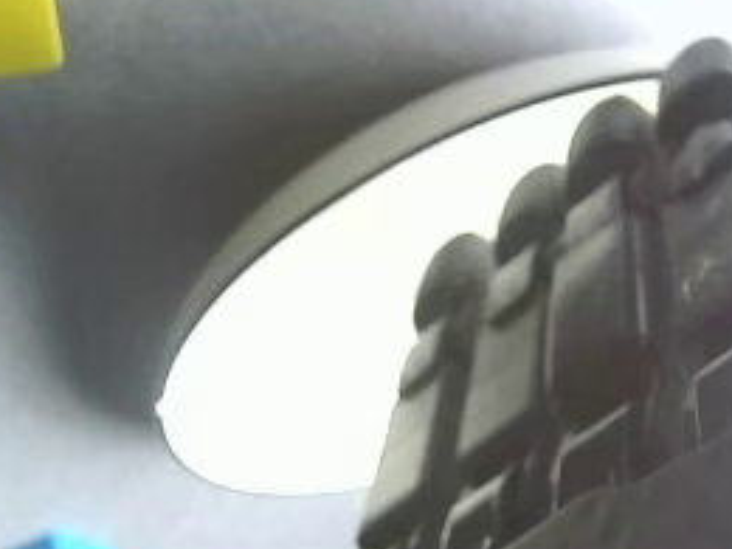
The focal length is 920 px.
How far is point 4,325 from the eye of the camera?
22.2 centimetres

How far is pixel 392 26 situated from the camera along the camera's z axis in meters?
0.190

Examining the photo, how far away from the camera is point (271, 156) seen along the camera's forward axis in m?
0.208

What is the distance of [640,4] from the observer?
0.212 meters

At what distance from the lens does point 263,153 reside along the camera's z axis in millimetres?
206

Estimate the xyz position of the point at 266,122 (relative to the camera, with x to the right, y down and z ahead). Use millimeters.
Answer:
(-20, -30, 198)

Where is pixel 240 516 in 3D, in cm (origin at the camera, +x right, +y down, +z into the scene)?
(-5.2, 10.0, 37.9)

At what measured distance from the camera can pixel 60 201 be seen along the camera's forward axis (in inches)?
7.70

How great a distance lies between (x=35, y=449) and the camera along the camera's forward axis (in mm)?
274

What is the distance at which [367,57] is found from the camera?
0.638 ft

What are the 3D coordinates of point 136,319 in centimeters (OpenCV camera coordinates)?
(-5.7, 1.2, 23.8)

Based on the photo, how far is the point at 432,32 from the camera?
0.641 ft
